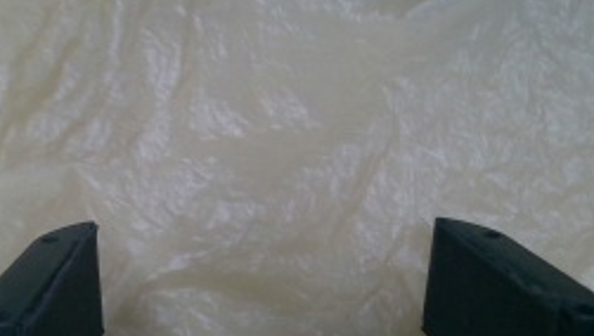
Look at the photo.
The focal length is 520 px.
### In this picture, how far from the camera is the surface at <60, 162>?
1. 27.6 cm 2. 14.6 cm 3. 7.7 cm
2

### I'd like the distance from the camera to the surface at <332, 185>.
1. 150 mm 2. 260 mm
1

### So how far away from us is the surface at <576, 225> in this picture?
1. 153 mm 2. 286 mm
1

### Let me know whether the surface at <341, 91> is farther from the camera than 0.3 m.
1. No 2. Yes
1

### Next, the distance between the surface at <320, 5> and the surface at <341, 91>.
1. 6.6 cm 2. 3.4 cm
2

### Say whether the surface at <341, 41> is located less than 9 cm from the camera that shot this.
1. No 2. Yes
1

